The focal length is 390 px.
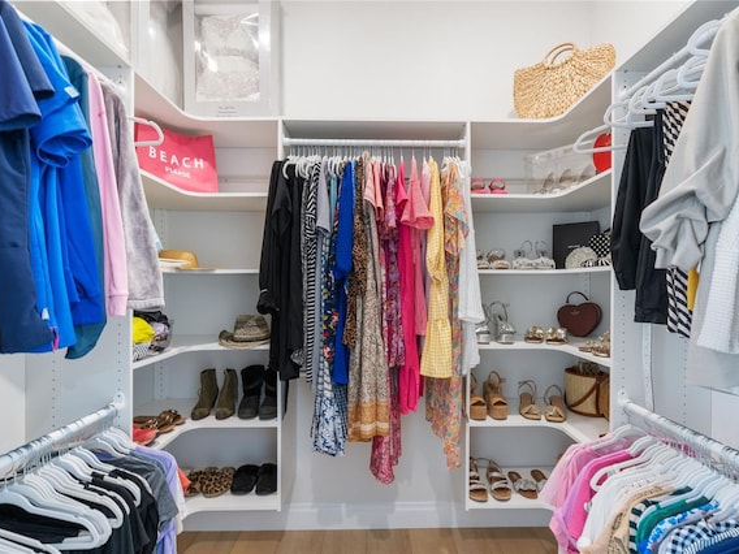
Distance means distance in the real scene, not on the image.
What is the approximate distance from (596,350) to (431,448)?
1035mm

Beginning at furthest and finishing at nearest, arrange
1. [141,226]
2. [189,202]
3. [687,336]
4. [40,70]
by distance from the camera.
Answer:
[189,202]
[141,226]
[687,336]
[40,70]

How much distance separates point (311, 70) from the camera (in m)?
2.19

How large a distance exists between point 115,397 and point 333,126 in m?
1.45

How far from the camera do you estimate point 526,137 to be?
6.47 ft

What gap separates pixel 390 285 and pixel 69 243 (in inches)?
42.1

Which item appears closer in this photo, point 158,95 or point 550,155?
point 158,95

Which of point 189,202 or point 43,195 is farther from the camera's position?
point 189,202

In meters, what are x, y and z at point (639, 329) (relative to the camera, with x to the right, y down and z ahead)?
(0.98, 0.19, 1.35)

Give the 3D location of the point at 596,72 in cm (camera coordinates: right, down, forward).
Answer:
(101, -91, 167)

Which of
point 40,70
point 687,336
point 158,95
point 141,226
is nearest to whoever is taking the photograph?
point 40,70

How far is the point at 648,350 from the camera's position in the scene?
131 cm

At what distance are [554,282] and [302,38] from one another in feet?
6.47

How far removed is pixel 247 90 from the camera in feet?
6.52

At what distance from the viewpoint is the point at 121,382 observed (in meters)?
1.33

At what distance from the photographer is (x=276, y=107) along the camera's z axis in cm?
206

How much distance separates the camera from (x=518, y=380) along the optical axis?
7.02ft

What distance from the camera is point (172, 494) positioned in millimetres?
1216

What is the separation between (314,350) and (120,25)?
1482mm

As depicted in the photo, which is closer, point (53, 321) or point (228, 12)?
point (53, 321)

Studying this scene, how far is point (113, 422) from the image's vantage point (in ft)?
4.33

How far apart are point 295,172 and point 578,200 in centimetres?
135

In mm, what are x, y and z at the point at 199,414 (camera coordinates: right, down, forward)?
(-813, 660, 1889)
